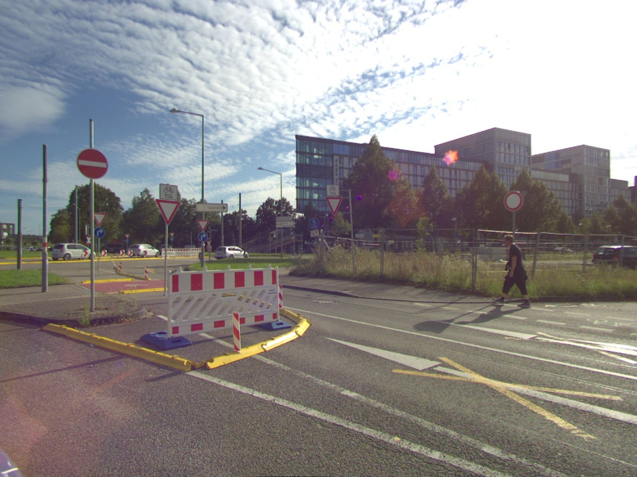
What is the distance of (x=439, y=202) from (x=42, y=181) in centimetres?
4915

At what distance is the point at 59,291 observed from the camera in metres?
12.1

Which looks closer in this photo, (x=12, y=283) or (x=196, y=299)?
(x=196, y=299)

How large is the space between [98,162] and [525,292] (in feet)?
34.3

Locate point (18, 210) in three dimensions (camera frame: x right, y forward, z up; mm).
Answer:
(-15715, 19900, 1454)

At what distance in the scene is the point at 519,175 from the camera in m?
65.8

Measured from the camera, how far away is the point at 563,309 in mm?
9958

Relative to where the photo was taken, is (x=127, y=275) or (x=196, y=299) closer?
(x=196, y=299)

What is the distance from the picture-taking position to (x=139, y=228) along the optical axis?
7744 centimetres

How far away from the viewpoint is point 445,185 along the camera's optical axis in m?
55.1

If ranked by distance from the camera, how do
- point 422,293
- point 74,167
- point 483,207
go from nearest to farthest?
point 74,167 → point 422,293 → point 483,207

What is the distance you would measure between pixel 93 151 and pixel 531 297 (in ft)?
37.7

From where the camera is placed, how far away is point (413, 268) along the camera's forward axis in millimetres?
14224

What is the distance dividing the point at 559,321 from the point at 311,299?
231 inches

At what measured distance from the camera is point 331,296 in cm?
1176

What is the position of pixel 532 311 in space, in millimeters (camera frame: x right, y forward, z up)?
(4917, 9485, -1635)

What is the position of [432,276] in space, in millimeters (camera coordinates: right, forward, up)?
(3921, 14033, -1261)

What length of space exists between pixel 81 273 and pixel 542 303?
2146cm

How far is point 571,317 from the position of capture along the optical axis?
9054 mm

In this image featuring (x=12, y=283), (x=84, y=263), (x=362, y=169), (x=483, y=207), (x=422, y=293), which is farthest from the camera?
(x=483, y=207)

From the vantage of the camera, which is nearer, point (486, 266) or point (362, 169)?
point (486, 266)

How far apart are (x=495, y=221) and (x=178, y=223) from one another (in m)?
55.4

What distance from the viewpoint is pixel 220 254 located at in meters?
35.9
